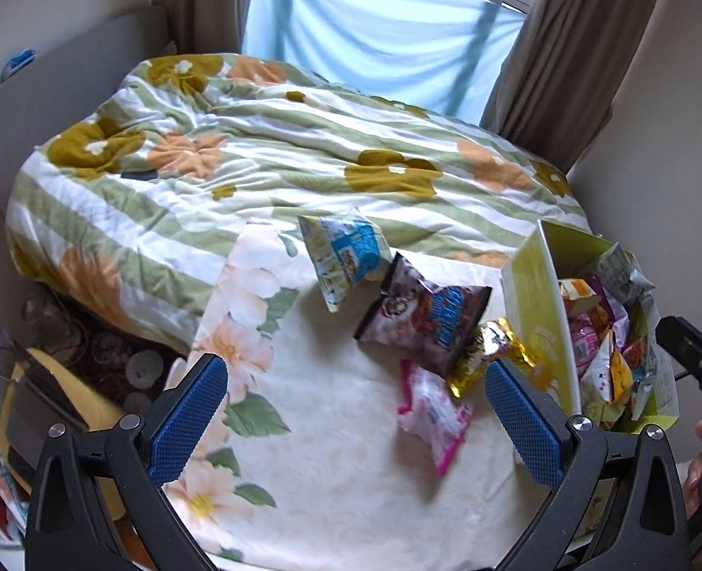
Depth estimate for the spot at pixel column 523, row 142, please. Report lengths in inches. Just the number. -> 48.5
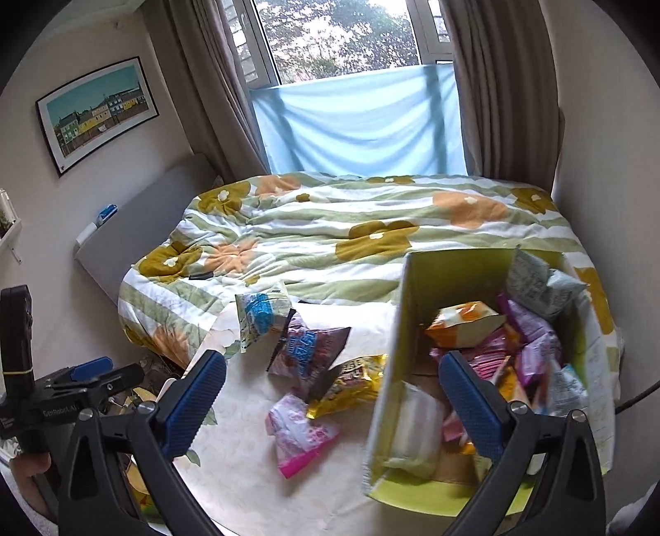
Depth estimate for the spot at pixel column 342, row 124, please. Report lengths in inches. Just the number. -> 51.8
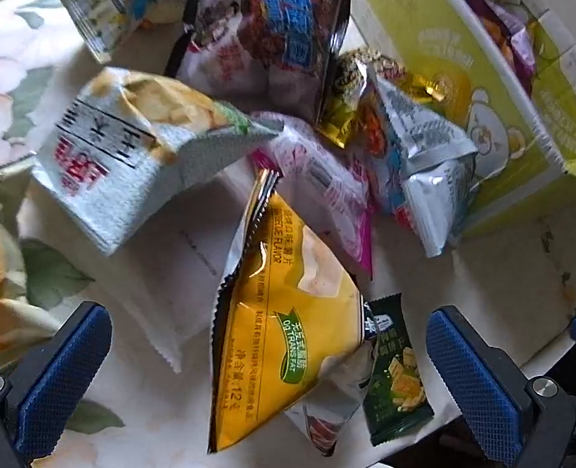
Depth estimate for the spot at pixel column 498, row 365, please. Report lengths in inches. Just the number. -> 3.1
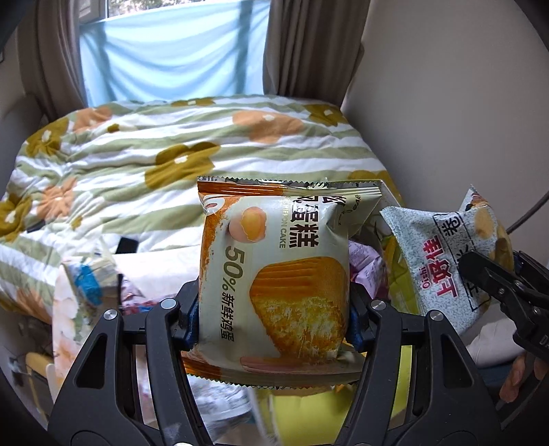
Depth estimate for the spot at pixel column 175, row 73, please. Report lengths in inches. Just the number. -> 40.6
